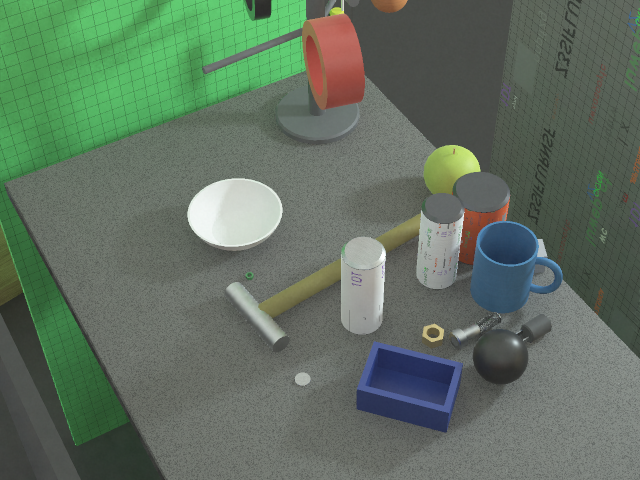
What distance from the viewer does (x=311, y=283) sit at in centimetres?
139.2

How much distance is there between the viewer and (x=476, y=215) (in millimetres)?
1367

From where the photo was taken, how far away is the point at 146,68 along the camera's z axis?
1690 millimetres

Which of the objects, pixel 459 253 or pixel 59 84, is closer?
pixel 459 253

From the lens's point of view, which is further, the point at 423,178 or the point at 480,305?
the point at 423,178

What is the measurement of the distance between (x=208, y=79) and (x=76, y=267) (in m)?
0.47

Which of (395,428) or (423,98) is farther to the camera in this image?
(423,98)

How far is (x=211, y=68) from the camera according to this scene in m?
1.46

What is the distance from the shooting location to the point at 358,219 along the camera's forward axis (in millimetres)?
1502

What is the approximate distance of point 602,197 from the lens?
74.23 inches

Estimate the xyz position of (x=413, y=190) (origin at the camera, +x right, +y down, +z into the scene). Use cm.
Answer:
(13.4, -7.1, 153.9)

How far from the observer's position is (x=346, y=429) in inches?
50.05

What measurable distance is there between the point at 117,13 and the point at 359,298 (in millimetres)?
608

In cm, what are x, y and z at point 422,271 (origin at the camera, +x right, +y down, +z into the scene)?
(13.3, 4.1, 139.8)

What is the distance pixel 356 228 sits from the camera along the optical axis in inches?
58.68

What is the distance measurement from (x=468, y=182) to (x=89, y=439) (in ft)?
3.93

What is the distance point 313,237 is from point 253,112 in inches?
10.99
